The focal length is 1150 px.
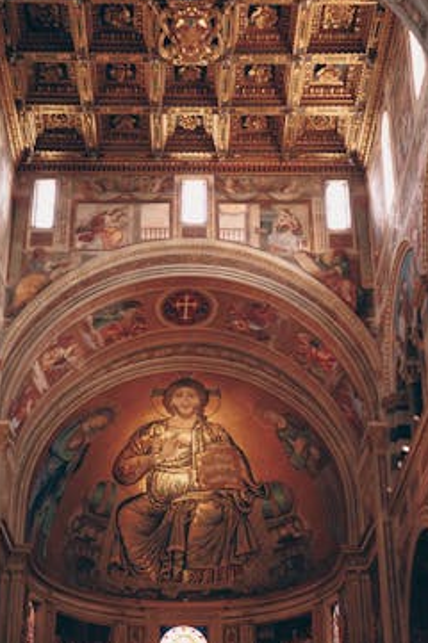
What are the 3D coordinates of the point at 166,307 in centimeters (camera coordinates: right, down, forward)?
(-117, -34, 2847)

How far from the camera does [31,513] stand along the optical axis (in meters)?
27.7

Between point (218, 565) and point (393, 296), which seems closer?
point (393, 296)

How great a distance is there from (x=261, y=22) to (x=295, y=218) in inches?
184

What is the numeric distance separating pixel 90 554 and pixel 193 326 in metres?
6.65

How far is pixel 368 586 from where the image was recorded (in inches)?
1009

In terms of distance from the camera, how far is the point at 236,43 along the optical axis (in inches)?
990

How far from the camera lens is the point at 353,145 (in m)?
27.5

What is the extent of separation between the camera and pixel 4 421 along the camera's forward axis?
24.3m

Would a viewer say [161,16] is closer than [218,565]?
Yes

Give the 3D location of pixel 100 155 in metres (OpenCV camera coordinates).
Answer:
(-2.70, -3.93, 27.80)

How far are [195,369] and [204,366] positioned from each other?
292mm

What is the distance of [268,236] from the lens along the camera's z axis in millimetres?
27064

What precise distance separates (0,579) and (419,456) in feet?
33.6

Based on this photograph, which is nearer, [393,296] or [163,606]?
[393,296]

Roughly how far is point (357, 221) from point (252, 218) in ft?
8.02

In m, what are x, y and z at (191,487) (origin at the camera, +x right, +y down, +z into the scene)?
(-0.59, 4.43, 30.60)

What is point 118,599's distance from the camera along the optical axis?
2979 centimetres

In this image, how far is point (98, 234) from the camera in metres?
27.1

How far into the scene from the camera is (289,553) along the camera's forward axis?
29810mm

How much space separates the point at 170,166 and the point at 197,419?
6.96m
